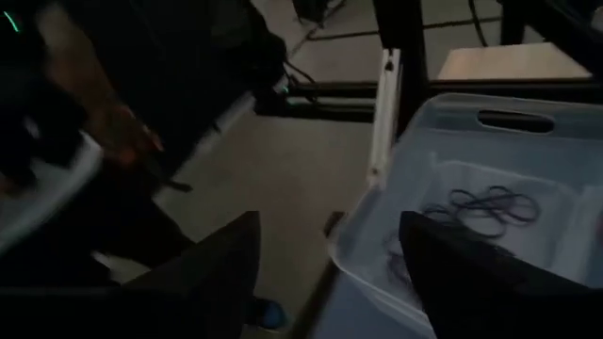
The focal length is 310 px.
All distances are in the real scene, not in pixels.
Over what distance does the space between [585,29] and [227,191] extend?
1337mm

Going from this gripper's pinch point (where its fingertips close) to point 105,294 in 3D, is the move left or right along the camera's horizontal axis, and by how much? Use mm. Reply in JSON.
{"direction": "left", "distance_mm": 33}

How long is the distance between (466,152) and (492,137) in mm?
29

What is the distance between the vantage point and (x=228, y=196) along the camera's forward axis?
1400 millimetres

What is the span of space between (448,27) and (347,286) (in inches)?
90.55

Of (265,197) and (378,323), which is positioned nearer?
(378,323)

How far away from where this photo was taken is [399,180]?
1.097ft

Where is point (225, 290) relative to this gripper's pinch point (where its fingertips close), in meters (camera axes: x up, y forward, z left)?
(-0.010, -0.037, 0.029)

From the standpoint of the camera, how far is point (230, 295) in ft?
0.248

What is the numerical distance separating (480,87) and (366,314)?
295mm

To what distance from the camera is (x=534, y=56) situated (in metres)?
0.381

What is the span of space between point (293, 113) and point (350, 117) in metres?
0.113

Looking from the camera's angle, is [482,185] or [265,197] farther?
[265,197]

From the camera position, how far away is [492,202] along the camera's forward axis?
0.904 feet

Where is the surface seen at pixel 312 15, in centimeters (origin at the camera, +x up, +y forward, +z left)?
(163.7, 321.0, -9.0)

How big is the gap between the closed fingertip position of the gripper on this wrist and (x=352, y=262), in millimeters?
197

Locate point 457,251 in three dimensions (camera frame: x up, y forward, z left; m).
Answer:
(-0.020, 0.074, -0.038)

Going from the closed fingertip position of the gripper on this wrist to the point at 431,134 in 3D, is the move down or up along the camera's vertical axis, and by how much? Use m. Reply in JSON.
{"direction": "up", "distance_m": 0.057}

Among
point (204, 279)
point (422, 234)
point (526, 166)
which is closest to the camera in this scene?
point (204, 279)

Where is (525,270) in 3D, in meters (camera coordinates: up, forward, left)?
(-0.021, 0.065, -0.047)

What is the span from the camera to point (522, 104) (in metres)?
0.246

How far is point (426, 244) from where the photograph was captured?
0.288ft

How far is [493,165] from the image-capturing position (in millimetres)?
299

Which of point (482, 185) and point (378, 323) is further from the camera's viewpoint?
point (482, 185)

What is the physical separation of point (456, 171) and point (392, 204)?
0.074 meters

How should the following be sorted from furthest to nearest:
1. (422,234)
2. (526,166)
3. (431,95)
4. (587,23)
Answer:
1. (431,95)
2. (526,166)
3. (587,23)
4. (422,234)

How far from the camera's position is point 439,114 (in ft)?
0.962
